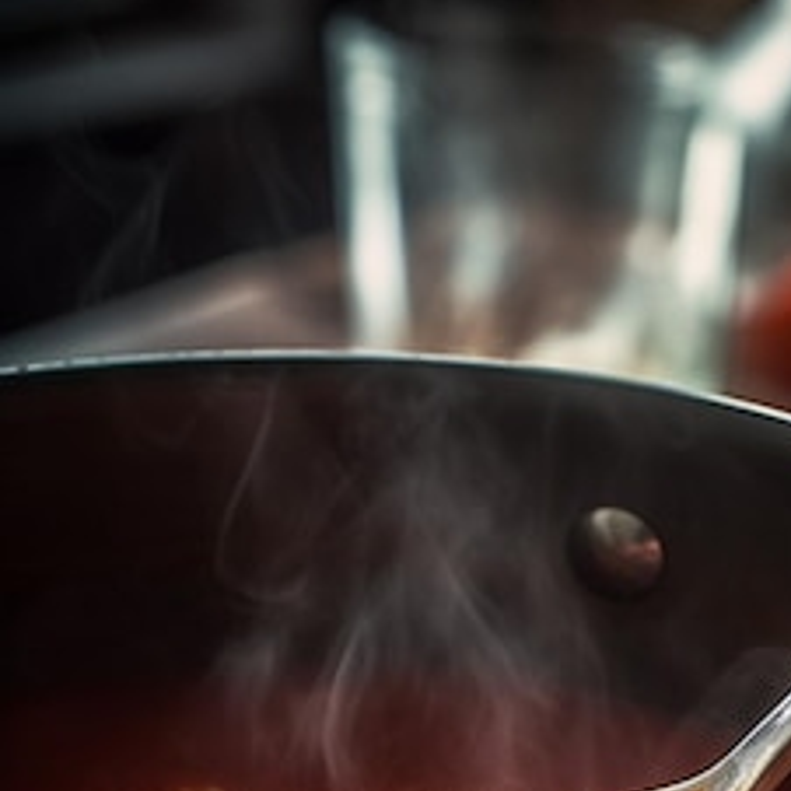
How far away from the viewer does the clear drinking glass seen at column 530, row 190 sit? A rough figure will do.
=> I'd estimate 45 inches.
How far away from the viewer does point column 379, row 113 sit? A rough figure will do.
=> I'd estimate 44 inches.
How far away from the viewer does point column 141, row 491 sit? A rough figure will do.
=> I'd estimate 34 inches.
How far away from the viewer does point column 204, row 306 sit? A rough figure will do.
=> I'd estimate 46 inches.
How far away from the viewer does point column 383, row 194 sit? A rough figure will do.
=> I'd estimate 44 inches.
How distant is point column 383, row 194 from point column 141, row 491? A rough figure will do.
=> They're about 11 inches apart.
